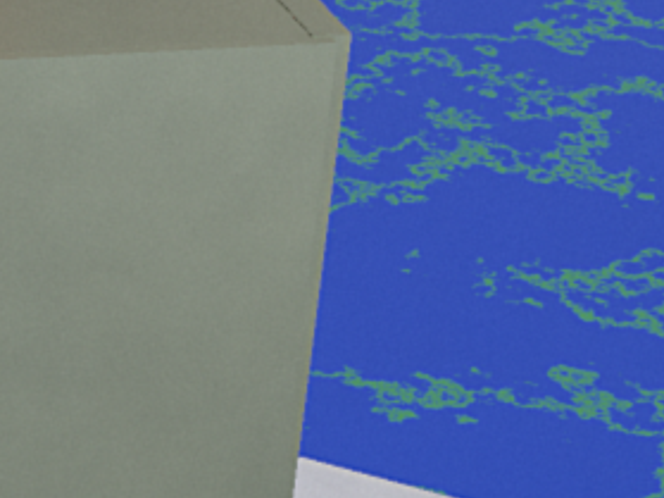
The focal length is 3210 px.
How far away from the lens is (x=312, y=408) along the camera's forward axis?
284.3cm

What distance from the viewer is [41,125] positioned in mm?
743

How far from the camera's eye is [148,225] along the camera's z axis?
2.513ft

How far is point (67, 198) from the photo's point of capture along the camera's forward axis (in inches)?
29.70

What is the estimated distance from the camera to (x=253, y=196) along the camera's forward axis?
0.773 meters
